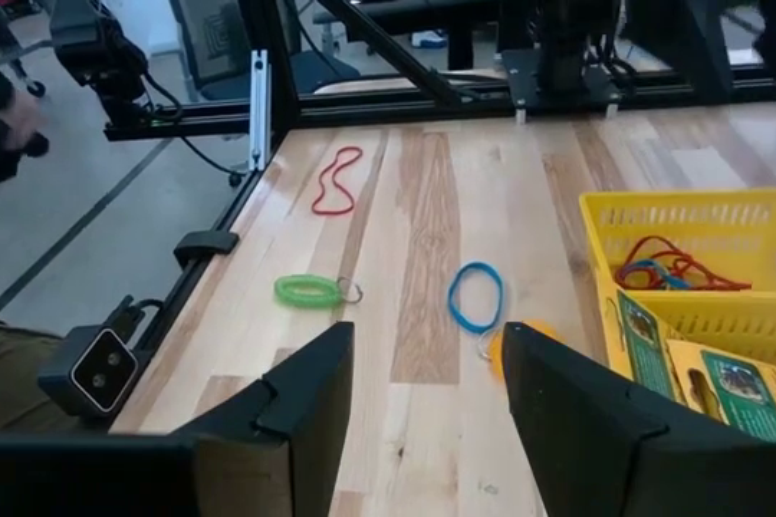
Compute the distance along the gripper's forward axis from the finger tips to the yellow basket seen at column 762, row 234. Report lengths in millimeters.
Approximately 235 mm.

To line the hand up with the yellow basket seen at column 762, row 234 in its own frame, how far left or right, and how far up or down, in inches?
Right 10.7 in and down 1.9 in.

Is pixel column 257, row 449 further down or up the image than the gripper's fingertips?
Down.

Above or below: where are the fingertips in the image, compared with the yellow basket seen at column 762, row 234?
Below.

